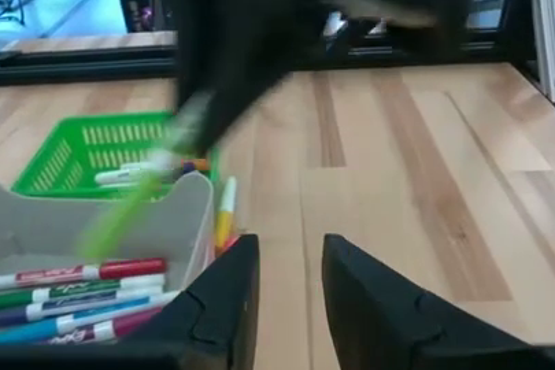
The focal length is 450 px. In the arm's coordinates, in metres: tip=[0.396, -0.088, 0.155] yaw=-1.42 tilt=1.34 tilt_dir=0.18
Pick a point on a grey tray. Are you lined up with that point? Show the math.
Grey tray: at (17, 233)
Going straight down, the gripper lands: below the image
Gap right in the image ≈ -0.204 m
Gap up in the image ≈ 0.175 m
Image right, in the arm's axes = (cos(yaw), sin(yaw)) = (cos(-1.42), sin(-1.42)) = (0.150, -0.989)
Image up, in the arm's axes = (-sin(yaw), cos(yaw)) = (0.989, 0.150)
Move = gap right × image right + gap up × image up = -0.204 × (0.150, -0.989) + 0.175 × (0.989, 0.150) = (0.142, 0.228) m
New position = tip + move = (0.396, -0.088) + (0.142, 0.228) = (0.538, 0.140) m
Length of the move = √(0.142² + 0.228²) = 0.269 m
Lined up (within 0.02 m)? 0.269 ≥ 0.02, so no
